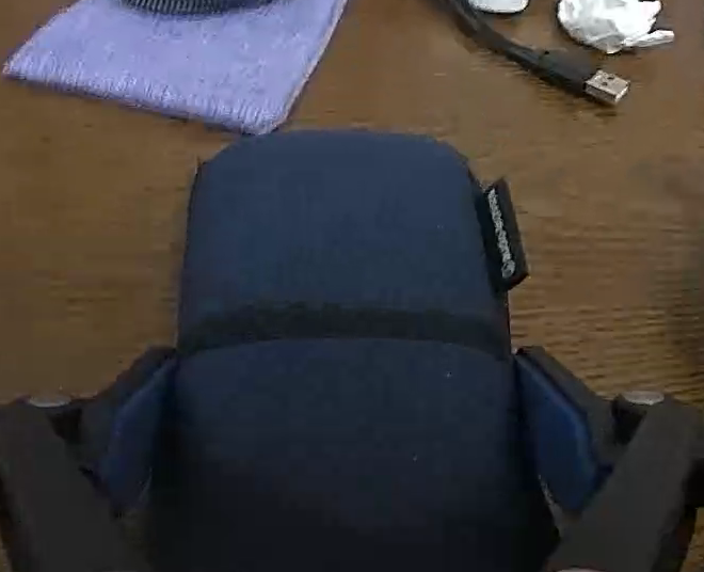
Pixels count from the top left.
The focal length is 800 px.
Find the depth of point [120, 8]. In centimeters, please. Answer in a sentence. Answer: In this image, the depth of point [120, 8] is roughly 27.7 centimeters.
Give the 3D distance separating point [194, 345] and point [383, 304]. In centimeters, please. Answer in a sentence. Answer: A string stretched from point [194, 345] to point [383, 304] would measure 3.5 centimeters.
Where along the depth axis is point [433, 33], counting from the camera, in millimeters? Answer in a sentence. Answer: Looking through the camera, point [433, 33] is about 291 millimeters away.
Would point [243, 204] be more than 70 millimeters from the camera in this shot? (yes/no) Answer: yes
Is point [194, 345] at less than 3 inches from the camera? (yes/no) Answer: no
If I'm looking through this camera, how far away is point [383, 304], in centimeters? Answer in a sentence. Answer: Relative to the camera, point [383, 304] sits at a depth of 14.4 centimeters.
